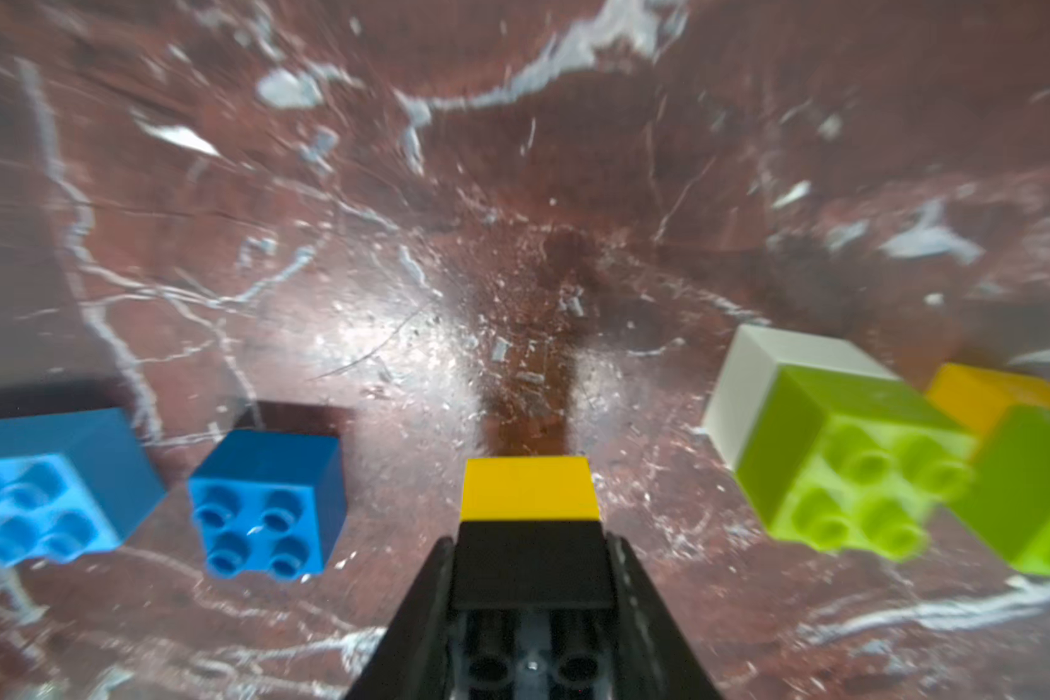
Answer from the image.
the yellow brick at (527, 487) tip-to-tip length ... 31 millimetres
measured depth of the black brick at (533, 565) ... 81 millimetres
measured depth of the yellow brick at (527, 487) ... 99 millimetres
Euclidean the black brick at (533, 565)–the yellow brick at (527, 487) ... 20 millimetres
